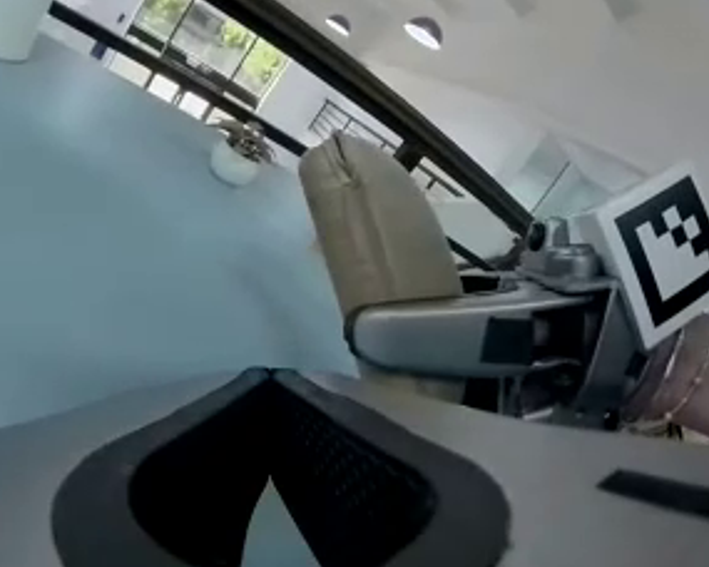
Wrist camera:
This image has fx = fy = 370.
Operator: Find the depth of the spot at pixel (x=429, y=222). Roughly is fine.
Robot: 20 cm
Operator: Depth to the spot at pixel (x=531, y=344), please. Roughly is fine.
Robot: 17 cm
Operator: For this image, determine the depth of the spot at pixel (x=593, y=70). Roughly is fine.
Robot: 368 cm
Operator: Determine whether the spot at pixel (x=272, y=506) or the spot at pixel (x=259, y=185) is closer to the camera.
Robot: The spot at pixel (x=272, y=506)
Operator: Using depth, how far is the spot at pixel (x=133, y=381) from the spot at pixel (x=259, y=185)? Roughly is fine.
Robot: 38 cm
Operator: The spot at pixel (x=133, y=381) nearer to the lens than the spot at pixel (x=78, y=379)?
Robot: No
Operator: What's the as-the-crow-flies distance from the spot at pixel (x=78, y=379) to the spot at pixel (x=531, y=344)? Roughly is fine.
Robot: 19 cm
